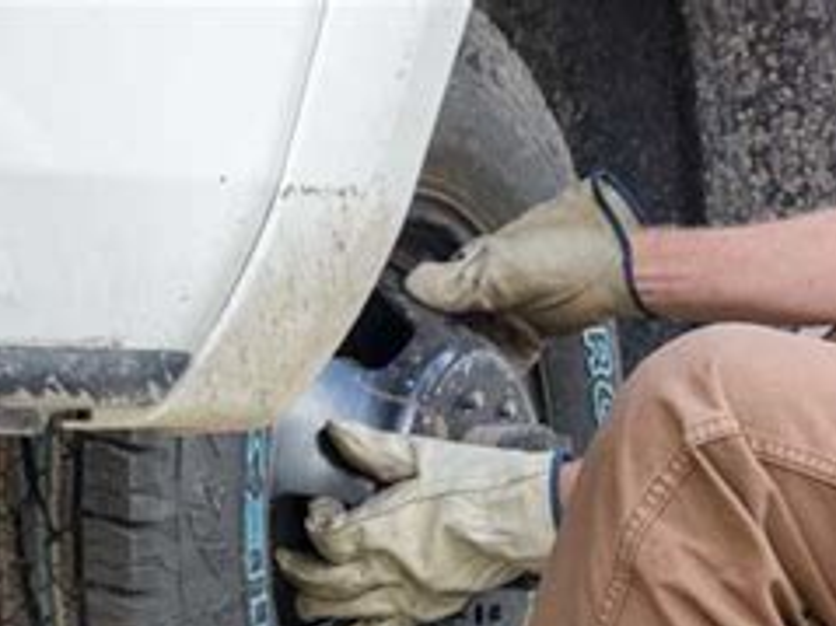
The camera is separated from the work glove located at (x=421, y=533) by 242.6 centimeters.
